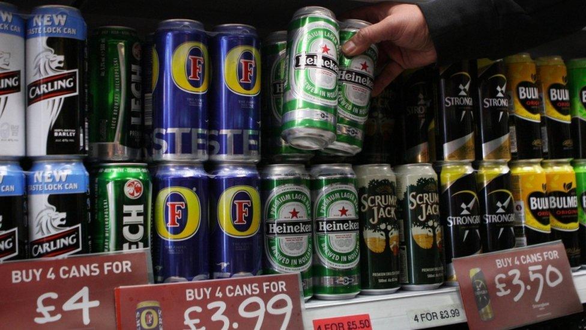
(1) Looking at this picture, how long is the green beer can at pixel (114, 95)? (Unit: millimetres)
Solution: 159mm.
(2) Please work out how wide the carling can at pixel (55, 82) is. (Unit: millimetres)
Solution: 64mm.
(3) Check whether the heineken can at pixel (311, 79) measures more than 26mm from side to side. Return a boolean.
Solution: True
(4) The heineken can at pixel (311, 79) is how far from the camera? (Unit: millimetres)
Solution: 1035mm.
(5) Before the grasp: does the green beer can at pixel (114, 95) fit within a 20mm grip aperture? Return a boolean.
Solution: False
